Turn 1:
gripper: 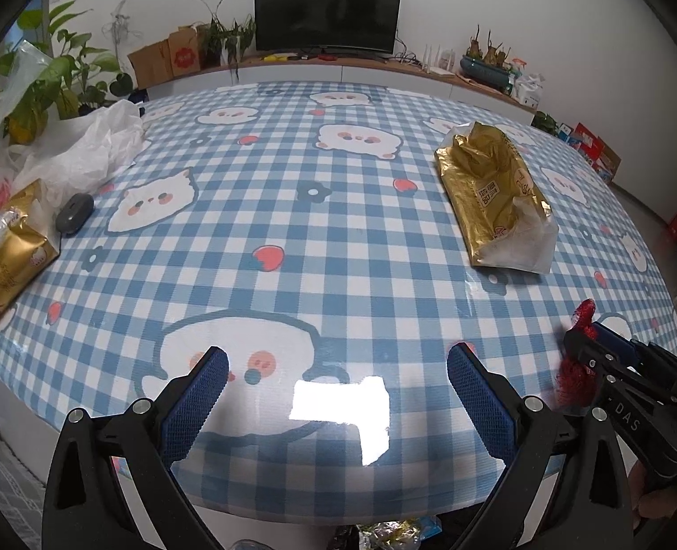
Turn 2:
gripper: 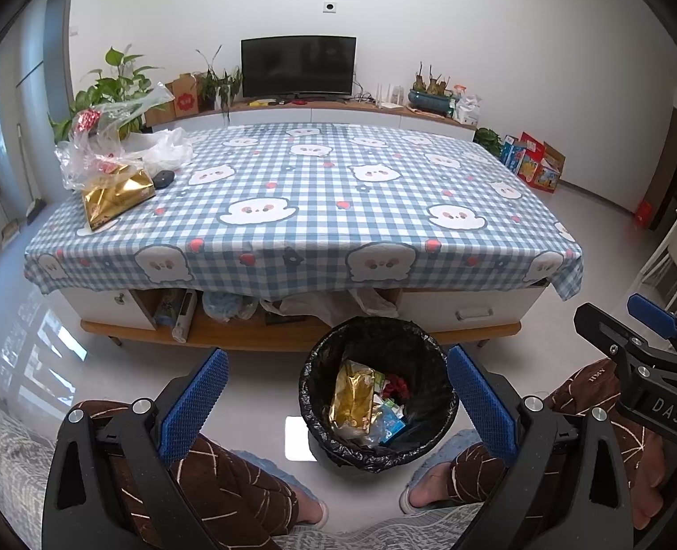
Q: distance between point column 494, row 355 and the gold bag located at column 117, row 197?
About 42.8 inches apart.

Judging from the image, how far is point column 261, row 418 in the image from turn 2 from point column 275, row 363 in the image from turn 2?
Somewhere around 6.5 inches.

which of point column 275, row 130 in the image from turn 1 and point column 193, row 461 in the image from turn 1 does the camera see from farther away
Point column 275, row 130 in the image from turn 1 is the more distant one.

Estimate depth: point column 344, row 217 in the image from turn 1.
Its depth is about 8.4 inches.

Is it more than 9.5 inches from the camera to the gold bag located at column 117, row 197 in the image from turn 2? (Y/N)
Y

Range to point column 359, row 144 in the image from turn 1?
It's roughly 11.3 inches from the lens.

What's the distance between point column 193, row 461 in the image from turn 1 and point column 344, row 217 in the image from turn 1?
It's about 7.8 inches.

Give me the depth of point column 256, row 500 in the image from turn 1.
Around 3.9 inches.

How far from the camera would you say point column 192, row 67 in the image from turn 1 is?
Depth: 38.0 inches.

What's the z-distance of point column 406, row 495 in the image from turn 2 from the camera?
It's about 18.5 inches away.

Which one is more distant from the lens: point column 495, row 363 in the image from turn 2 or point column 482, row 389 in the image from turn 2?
Point column 495, row 363 in the image from turn 2, I'd say.

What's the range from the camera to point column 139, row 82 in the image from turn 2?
It's 17.6 inches away.

